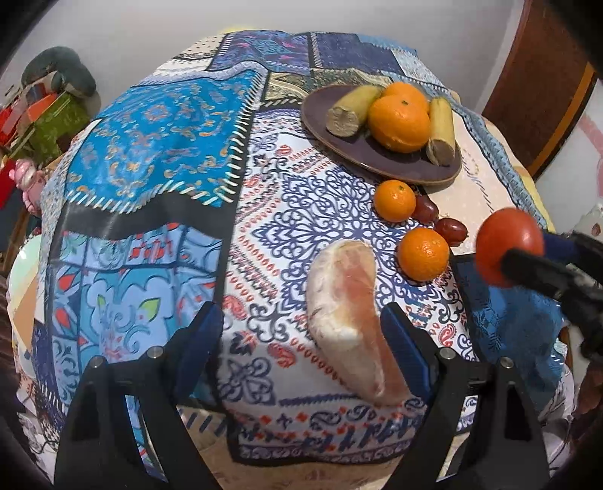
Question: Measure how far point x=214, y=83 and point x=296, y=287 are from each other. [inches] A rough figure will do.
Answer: about 13 inches

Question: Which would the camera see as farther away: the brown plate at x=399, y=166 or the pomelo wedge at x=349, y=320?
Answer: the brown plate

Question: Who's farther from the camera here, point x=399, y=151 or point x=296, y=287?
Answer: point x=399, y=151

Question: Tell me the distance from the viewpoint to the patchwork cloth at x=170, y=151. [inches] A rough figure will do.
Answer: about 7 inches

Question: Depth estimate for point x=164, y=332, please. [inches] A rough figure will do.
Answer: about 5 inches

